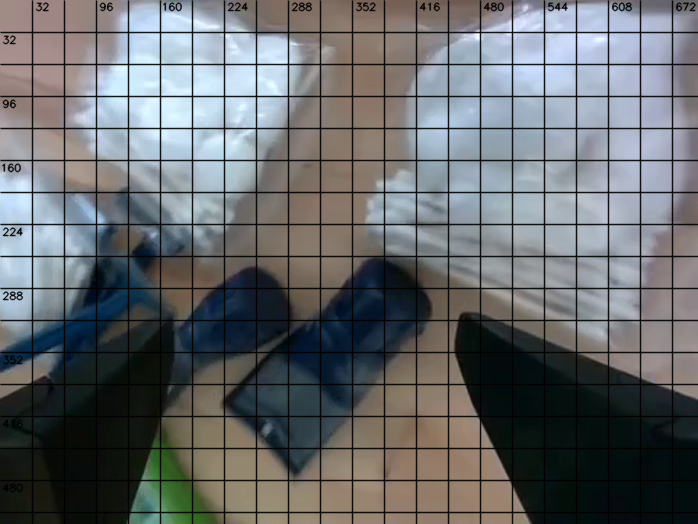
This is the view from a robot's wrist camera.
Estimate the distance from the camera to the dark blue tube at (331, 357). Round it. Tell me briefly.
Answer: 17 cm or so.
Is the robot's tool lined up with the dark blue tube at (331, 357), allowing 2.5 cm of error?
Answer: Nope.
